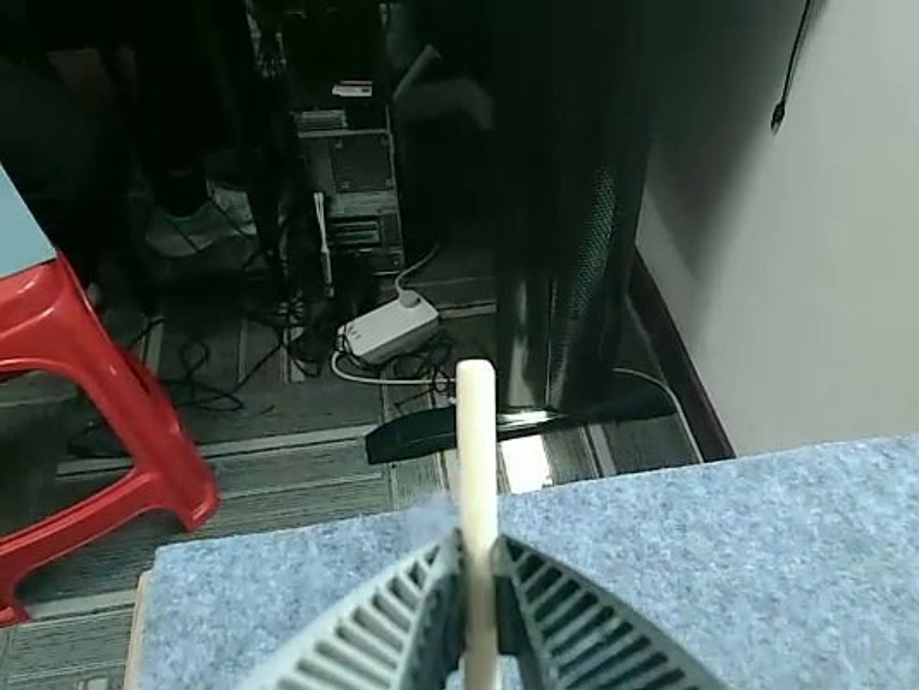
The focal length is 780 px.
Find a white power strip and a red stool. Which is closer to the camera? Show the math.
White power strip: pixel (388, 331), depth: about 128.9 cm
Red stool: pixel (52, 331), depth: about 76.2 cm
Depths: 76.2 < 128.9
Closer: red stool
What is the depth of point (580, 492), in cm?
32.1
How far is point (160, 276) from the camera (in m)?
1.380
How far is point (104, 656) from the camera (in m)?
0.971
